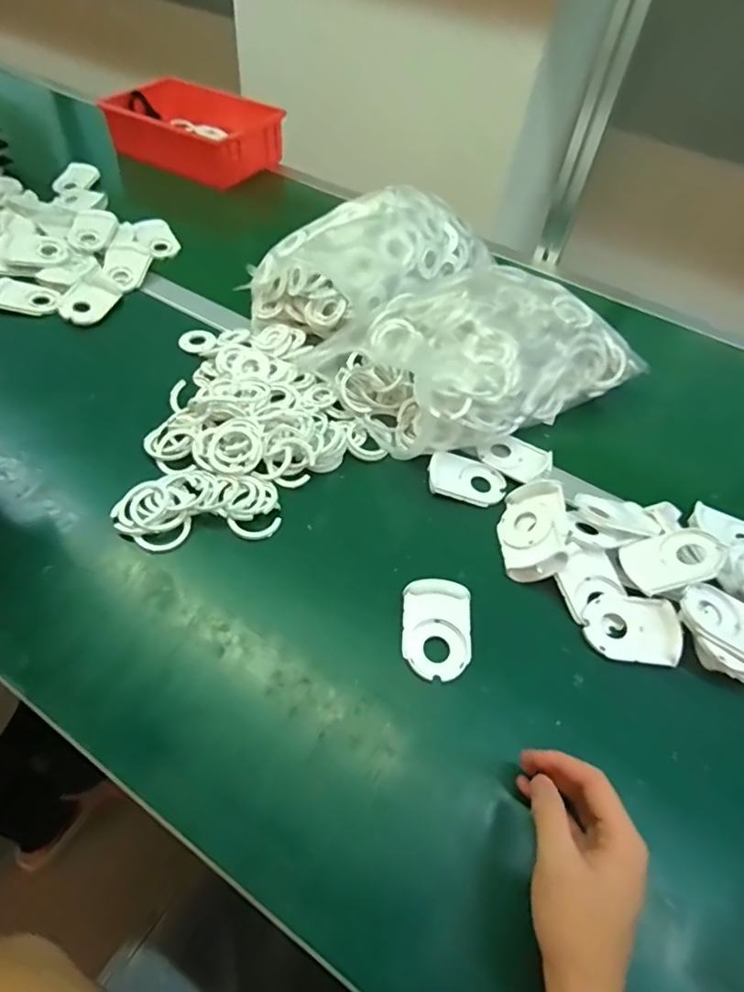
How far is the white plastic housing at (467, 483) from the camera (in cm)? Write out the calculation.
Edge pixels: (427, 468), (505, 492)
Actual size ~ 8.7 cm
Size in pixels = sqrt((505 - 427)**2 + (492 - 468)**2) = 82 px
Focal length ~ 540 px
Distance from the camera = focal length * actual size / size in pixels = 540 * 8.7 / 82 = 57.3 cm
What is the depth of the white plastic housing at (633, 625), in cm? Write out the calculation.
Edge pixels: (583, 623), (683, 636)
Actual size ~ 8.9 cm
Size in pixels = sqrt((683 - 583)**2 + (636 - 623)**2) = 101 px
Distance from the camera = focal length * actual size / size in pixels = 540 * 8.9 / 101 = 47.6 cm
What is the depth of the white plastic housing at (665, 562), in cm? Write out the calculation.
Edge pixels: (625, 574), (722, 545)
Actual size ~ 9.3 cm
Size in pixels = sqrt((722 - 625)**2 + (574 - 545)**2) = 101 px
Distance from the camera = focal length * actual size / size in pixels = 540 * 9.3 / 101 = 49.7 cm
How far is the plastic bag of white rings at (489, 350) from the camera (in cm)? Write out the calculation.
Edge pixels: (345, 408), (607, 322)
Actual size ~ 32.7 cm
Size in pixels = sqrt((607 - 345)**2 + (408 - 322)**2) = 276 px
Distance from the camera = focal length * actual size / size in pixels = 540 * 32.7 / 276 = 64.0 cm
